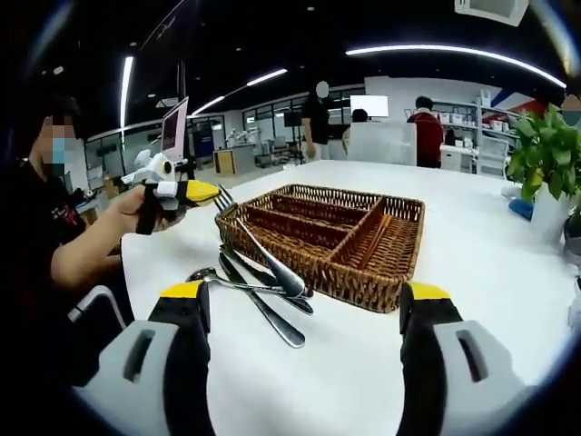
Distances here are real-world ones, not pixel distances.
distance from the point at x=412, y=231 to the point at x=266, y=135: 5921 millimeters
the point at x=266, y=135 distance from viewpoint: 5681 millimeters
Euclidean distance the point at x=192, y=227 to the point at x=275, y=157: 5011 millimeters
less depth (the point at x=192, y=227 vs the point at x=412, y=231): the point at x=412, y=231
farthest of the point at x=337, y=97 and the point at x=356, y=339: the point at x=337, y=97
far object the point at x=344, y=204 vs the point at x=275, y=157: the point at x=275, y=157
point-to-point distance the point at x=344, y=204–the point at x=356, y=339: 331 millimeters
